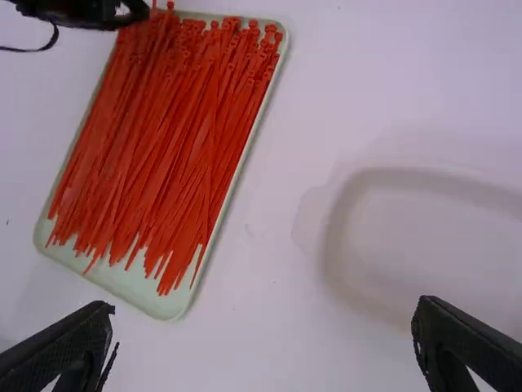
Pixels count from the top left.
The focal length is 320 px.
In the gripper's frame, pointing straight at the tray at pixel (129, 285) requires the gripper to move down.
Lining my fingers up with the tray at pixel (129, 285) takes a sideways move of 160 mm left.
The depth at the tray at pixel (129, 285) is 381 mm.
